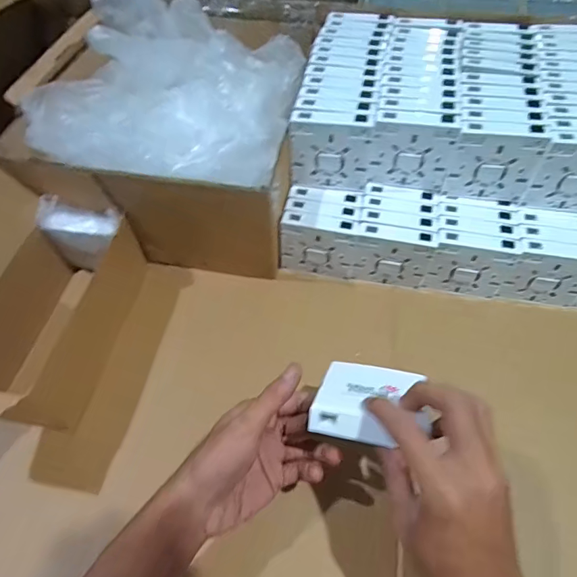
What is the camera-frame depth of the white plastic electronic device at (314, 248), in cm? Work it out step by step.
Edge pixels: (279, 264), (342, 264)
True size across the view: about 7.5 cm
Apparent size = 342 - 279 = 63 px
Focal length: about 420 px
Distance = focal length * true size / apparent size = 420 * 7.5 / 63 = 50.0 cm
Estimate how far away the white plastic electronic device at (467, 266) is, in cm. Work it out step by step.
Edge pixels: (428, 271), (514, 283)
True size across the view: about 10.0 cm
Apparent size = sqrt((514 - 428)^2 + (283 - 271)^2) = 87 px
Distance = focal length * true size / apparent size = 420 * 10.0 / 87 = 48.3 cm
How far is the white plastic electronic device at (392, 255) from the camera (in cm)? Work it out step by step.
Edge pixels: (349, 244), (445, 258)
True size across the view: about 11.4 cm
Apparent size = sqrt((445 - 349)^2 + (258 - 244)^2) = 97 px
Distance = focal length * true size / apparent size = 420 * 11.4 / 97 = 49.4 cm
